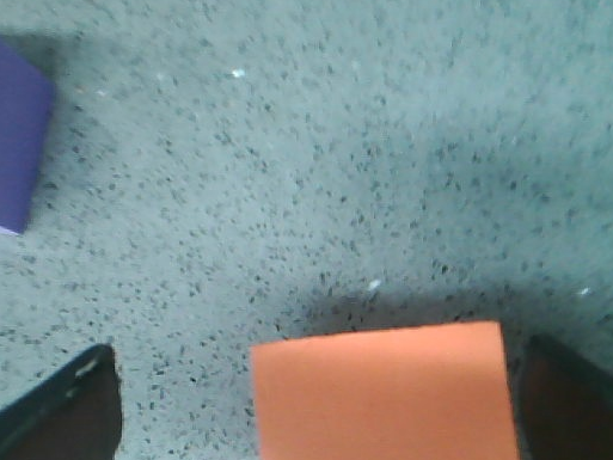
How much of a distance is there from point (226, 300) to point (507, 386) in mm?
105

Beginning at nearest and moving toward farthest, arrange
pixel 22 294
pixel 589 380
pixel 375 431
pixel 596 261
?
pixel 589 380 < pixel 375 431 < pixel 596 261 < pixel 22 294

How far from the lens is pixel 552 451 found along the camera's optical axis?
0.097 metres

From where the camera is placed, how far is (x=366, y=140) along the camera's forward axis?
21.6 cm

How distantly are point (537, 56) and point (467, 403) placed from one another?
0.139m

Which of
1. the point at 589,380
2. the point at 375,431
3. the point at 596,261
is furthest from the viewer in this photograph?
the point at 596,261

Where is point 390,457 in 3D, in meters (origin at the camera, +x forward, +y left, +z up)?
(0.134, -0.019, -0.051)

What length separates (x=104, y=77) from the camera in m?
0.232

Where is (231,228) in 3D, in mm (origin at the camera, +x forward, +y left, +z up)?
(214, 27, 0)

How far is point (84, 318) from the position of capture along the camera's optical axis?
0.213m

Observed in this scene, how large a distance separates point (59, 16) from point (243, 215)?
0.372ft

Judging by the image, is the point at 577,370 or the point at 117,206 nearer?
the point at 577,370

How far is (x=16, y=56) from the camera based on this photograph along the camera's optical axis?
8.01 inches

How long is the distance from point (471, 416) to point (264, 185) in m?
0.114

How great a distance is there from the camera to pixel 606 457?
3.13 inches

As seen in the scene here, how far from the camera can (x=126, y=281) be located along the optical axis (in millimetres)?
214

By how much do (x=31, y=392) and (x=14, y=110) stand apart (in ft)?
0.458

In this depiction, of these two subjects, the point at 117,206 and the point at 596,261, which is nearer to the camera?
the point at 596,261

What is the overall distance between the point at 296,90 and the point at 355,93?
0.022 metres

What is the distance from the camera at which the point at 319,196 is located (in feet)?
0.699

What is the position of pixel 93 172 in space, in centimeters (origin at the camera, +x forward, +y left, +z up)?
(22.4, 8.0, 2.2)

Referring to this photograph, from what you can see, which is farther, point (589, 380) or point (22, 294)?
point (22, 294)

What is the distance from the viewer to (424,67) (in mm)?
219
